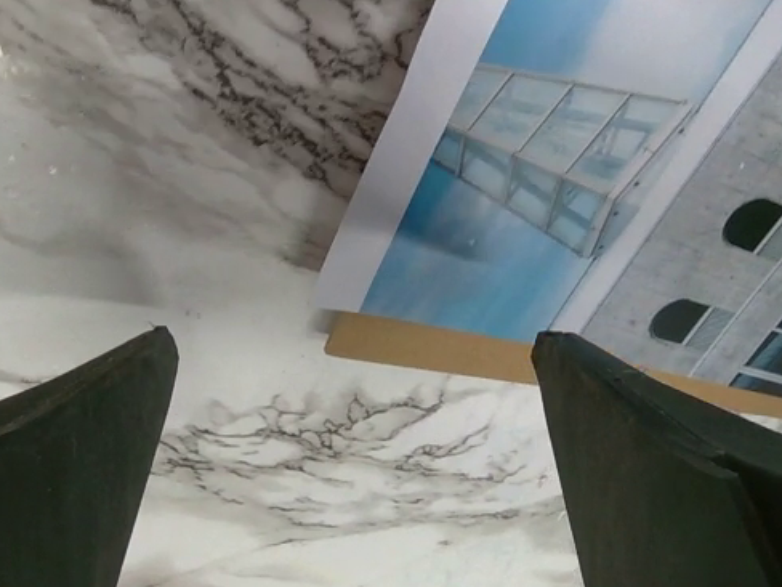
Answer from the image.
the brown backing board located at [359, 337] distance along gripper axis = 1.5 cm
